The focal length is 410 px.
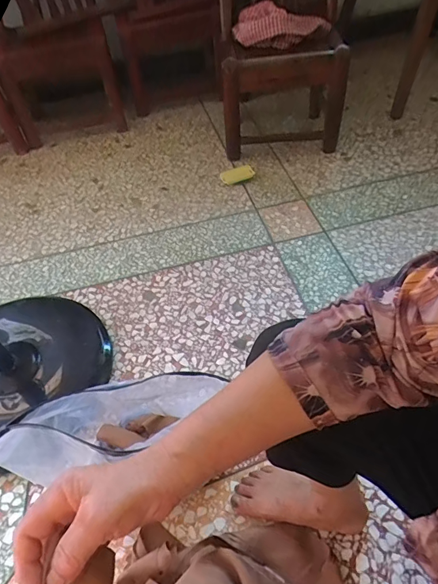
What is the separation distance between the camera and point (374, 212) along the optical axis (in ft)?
3.68

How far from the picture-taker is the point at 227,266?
3.506 feet

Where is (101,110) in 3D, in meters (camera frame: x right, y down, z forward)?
(-0.416, -0.639, 1.464)

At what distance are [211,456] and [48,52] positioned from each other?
1522mm

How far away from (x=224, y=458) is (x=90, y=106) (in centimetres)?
145.3

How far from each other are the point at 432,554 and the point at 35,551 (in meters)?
0.35

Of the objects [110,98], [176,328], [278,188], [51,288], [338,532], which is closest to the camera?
[338,532]

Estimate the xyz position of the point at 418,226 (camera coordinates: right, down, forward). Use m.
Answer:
(0.519, -0.170, 1.087)

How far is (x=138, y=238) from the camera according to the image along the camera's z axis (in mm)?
1161

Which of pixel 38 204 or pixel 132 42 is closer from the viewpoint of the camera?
pixel 38 204

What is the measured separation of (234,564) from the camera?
0.63m

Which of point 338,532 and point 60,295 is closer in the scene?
point 338,532

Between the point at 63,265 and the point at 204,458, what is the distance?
3.054ft

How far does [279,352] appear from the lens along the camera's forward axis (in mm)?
345

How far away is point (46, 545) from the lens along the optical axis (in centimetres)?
28.8

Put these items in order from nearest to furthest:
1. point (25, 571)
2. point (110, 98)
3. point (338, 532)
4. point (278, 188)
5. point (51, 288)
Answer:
point (25, 571) < point (338, 532) < point (51, 288) < point (278, 188) < point (110, 98)

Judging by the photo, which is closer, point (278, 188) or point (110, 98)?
point (278, 188)

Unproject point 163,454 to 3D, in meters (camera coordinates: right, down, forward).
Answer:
(-0.041, 0.120, 0.303)

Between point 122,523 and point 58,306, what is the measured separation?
2.677 ft

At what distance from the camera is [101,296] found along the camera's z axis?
1043mm

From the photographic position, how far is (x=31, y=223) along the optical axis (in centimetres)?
124.0

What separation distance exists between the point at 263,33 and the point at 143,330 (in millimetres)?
864

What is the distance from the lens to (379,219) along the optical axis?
1098mm
